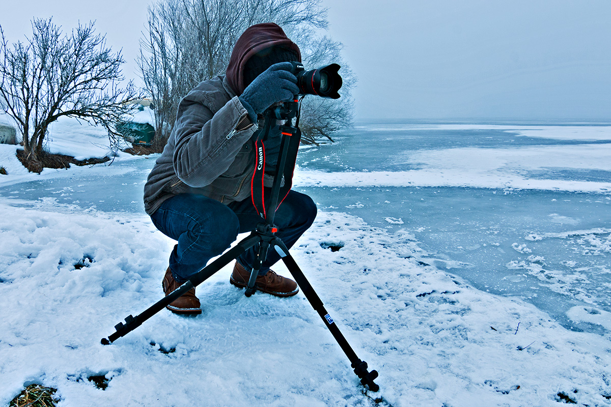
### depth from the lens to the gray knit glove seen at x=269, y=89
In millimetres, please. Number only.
1549

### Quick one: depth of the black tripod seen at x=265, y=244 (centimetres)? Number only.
174.6

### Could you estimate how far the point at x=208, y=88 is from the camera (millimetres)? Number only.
1815

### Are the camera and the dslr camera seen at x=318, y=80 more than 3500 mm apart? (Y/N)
N

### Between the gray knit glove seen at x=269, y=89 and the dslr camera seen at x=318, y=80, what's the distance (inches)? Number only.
6.4

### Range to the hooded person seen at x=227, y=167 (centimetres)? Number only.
169.8

